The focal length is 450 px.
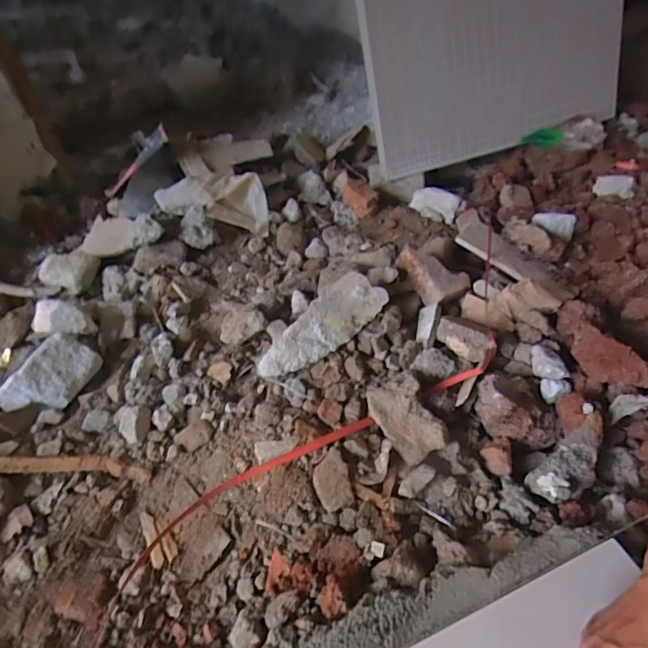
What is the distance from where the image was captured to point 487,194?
2.919ft

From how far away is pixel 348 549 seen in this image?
44.6 centimetres

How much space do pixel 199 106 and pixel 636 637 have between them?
1.52 meters

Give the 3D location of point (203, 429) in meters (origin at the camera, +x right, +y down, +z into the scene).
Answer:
(-0.146, 0.128, 0.544)

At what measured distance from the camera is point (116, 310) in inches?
25.92

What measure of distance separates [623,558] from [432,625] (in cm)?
17.9

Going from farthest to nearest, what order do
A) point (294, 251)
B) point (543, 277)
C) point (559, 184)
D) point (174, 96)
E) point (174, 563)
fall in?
point (174, 96) → point (559, 184) → point (294, 251) → point (543, 277) → point (174, 563)

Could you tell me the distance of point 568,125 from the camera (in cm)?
92.4

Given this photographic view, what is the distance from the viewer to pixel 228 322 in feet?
2.18

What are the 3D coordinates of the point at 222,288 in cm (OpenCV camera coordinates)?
(-16.8, -5.9, 74.2)

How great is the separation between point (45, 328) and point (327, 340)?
15.03 inches

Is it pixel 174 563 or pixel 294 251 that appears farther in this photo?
pixel 294 251

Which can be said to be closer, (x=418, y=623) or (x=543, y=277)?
(x=418, y=623)

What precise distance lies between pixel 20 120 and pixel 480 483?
963mm

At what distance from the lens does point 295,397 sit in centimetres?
56.3

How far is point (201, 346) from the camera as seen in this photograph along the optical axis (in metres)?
0.65

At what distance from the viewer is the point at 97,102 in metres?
1.43

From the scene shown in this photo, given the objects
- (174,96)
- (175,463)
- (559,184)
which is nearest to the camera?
(175,463)

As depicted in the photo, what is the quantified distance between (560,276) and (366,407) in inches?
14.87

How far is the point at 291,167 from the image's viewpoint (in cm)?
97.1

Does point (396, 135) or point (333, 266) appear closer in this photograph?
point (333, 266)

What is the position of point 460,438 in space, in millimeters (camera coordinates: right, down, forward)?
(163, 137, 535)

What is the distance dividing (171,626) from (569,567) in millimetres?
366
